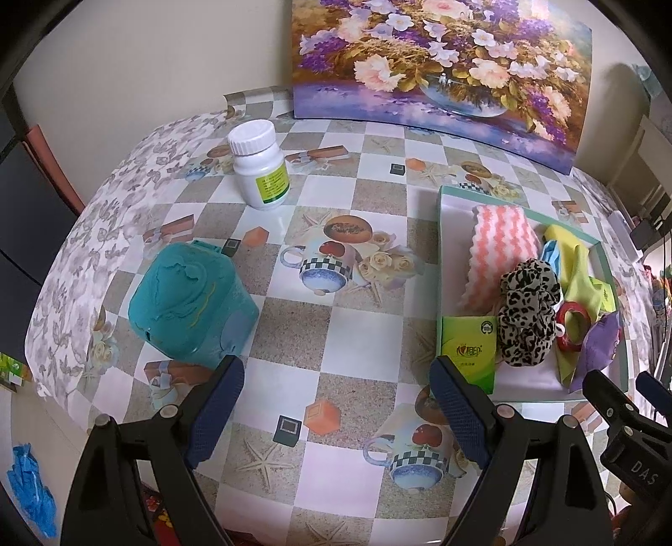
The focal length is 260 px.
Depth of the surface at [405, 240] from the viewer, in mm? Digits only.
=> 269
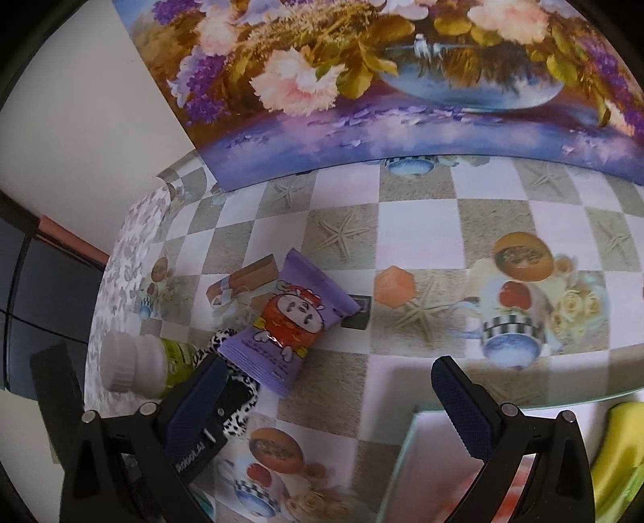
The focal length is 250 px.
Depth of the surface at [234, 308] from the viewer, in mm? Digits only.
=> 224
